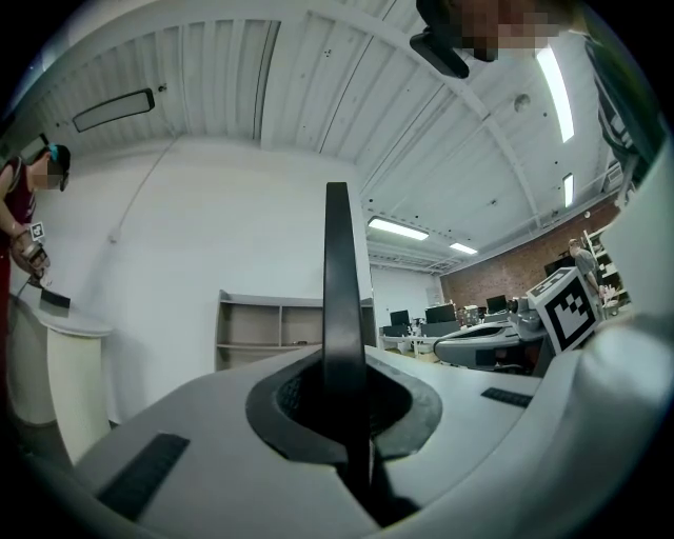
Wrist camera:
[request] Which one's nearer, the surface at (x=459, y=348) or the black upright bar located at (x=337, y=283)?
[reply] the black upright bar located at (x=337, y=283)
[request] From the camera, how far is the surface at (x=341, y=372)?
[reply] about 2.7 inches
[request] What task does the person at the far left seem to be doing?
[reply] Using a hand-held device over a small table
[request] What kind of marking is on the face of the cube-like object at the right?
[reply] A black and white square-grid marker
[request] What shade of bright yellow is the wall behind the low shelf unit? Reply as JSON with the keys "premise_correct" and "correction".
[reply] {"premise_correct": false, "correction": "The wall behind the low shelf unit is white, not yellow."}
